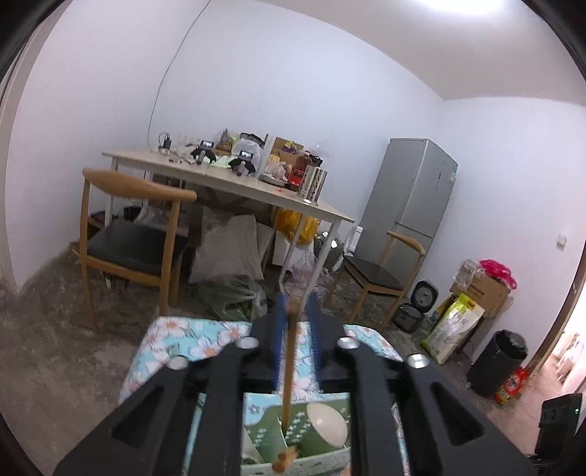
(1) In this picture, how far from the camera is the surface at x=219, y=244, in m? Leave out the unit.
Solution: 1.335
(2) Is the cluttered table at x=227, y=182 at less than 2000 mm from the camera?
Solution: yes
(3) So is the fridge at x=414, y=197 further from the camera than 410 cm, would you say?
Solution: no
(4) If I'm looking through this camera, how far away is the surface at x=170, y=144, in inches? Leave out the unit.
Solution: 48.5
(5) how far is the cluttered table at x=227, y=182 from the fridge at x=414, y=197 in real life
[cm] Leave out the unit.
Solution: 167.8
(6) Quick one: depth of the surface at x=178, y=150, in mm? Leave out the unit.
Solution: 1233
